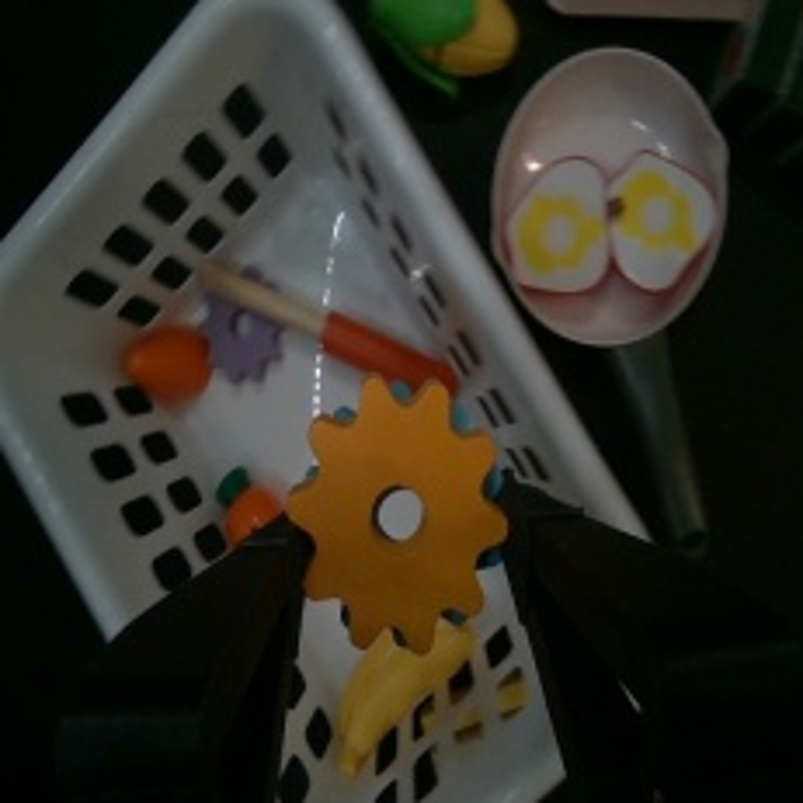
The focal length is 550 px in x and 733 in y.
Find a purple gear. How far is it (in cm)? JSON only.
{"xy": [241, 342], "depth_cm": 33.5}
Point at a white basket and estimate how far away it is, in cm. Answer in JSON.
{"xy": [318, 158], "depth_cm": 31.3}
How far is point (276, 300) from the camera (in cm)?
32.3
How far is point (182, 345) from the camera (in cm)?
33.5
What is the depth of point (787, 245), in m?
0.29
